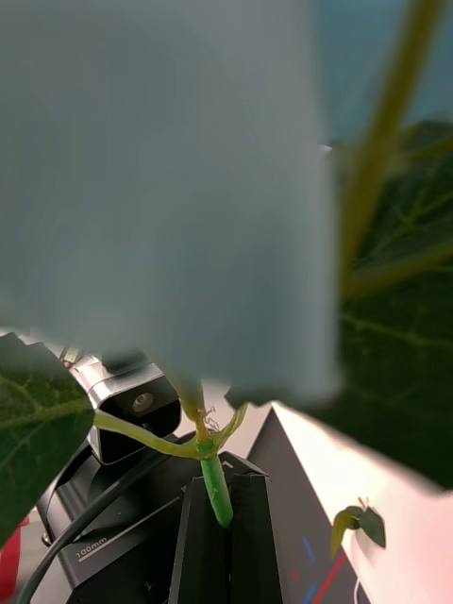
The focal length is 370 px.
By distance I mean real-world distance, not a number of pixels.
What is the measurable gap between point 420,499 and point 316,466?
0.259 m

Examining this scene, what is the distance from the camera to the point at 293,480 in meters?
2.108

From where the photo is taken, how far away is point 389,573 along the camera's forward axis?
0.490m

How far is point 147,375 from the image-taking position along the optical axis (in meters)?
0.161

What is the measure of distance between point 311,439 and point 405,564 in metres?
0.313

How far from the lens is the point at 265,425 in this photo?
2.725 metres

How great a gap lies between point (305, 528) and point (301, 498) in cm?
15.1

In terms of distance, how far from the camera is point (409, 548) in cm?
47.4

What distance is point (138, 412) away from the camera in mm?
164

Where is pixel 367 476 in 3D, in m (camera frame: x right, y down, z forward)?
(0.233, 0.277, 0.588)

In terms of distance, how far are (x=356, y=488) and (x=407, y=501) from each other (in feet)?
0.366

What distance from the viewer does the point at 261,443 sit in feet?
8.790

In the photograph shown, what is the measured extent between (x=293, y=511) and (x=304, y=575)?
30.9cm

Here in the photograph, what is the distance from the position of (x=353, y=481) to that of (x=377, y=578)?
0.137 m

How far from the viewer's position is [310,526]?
72.13 inches

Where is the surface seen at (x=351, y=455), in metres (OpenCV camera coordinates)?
(0.226, 0.265, 0.643)

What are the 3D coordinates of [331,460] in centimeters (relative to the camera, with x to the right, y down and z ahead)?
(20.6, 29.4, 69.0)

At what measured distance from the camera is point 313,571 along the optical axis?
1691 millimetres
